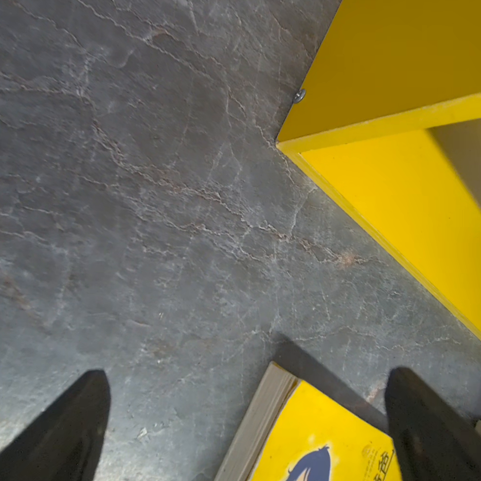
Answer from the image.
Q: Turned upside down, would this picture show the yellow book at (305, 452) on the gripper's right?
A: no
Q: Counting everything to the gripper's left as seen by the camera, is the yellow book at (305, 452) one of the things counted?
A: no
